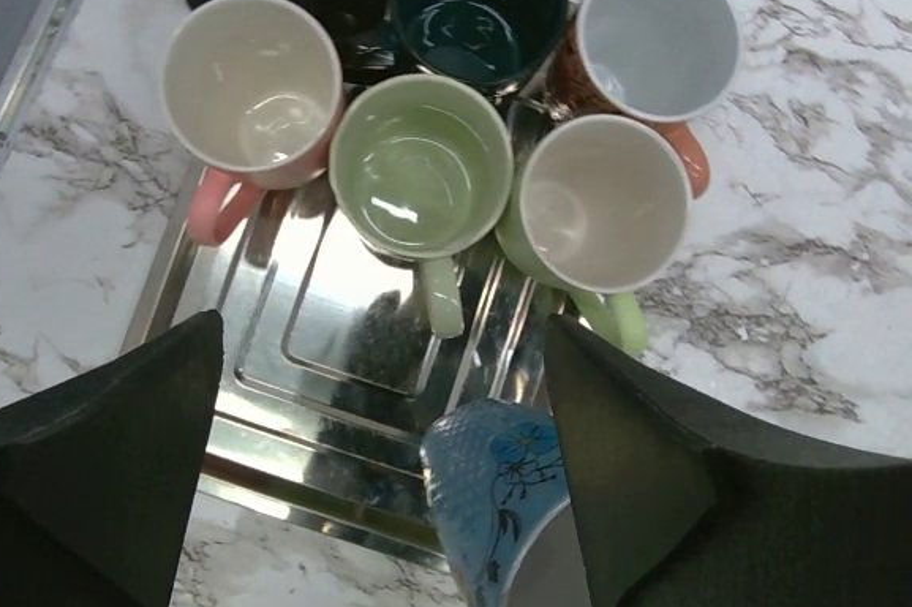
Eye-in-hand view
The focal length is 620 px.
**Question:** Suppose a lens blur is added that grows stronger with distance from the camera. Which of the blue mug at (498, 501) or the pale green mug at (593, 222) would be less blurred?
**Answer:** The blue mug.

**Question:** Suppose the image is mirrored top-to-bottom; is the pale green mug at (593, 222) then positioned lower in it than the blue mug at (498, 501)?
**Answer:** Yes.

